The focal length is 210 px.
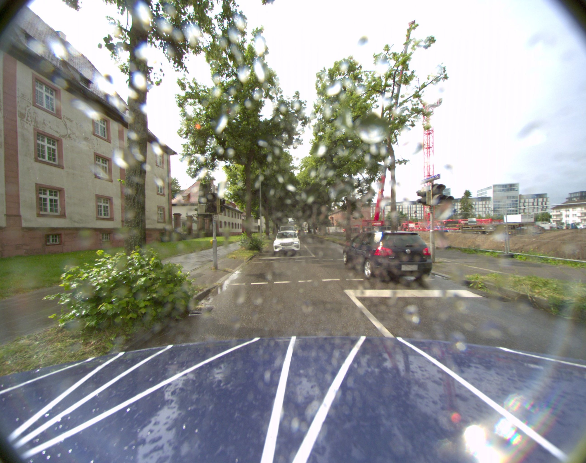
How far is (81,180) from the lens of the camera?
15.1 meters

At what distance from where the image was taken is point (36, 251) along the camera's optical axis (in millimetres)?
12222

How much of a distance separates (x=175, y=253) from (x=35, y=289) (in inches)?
295

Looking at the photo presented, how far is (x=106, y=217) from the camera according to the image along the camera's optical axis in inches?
681

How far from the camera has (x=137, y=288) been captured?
11.1 feet

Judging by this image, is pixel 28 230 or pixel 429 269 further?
pixel 28 230

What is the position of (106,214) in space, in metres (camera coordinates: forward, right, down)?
(17.33, -15.80, -1.59)

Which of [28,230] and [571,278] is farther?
[28,230]

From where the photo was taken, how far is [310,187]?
1171 inches

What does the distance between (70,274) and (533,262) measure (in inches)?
634

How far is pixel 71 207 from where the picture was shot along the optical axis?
14337 mm

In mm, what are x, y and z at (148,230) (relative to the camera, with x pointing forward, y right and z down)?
(22037, -15568, -334)

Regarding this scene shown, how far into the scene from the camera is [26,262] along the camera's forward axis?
31.2 ft

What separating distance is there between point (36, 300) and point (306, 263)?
8.51 meters

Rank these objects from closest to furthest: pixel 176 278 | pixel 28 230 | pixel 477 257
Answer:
pixel 176 278, pixel 477 257, pixel 28 230

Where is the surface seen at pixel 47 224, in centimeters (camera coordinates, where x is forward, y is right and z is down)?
(1290, -1545, -61)

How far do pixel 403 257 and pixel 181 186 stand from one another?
6885cm

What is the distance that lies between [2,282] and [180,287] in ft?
22.0

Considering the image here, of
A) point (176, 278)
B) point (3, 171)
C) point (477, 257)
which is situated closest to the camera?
point (176, 278)

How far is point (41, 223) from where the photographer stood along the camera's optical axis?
1256cm

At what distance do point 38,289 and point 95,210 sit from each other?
563 inches

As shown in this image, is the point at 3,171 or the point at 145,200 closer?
the point at 3,171

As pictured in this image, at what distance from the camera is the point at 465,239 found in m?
37.8
